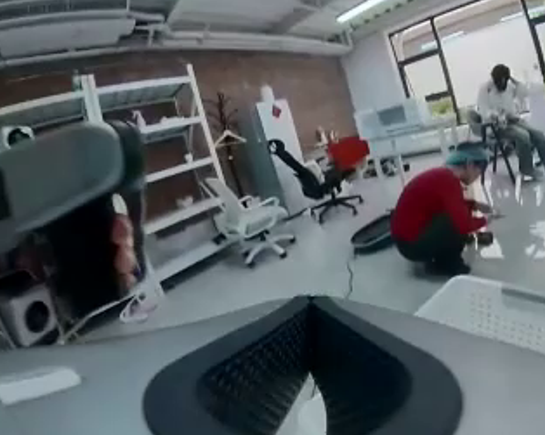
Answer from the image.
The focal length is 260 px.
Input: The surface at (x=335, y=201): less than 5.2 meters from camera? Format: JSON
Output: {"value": true}
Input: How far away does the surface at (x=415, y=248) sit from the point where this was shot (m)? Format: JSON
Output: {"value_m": 1.30}
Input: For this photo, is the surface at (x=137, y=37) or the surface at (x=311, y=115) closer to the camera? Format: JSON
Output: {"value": "surface at (x=137, y=37)"}
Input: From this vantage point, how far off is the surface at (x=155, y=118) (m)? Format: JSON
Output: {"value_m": 2.86}
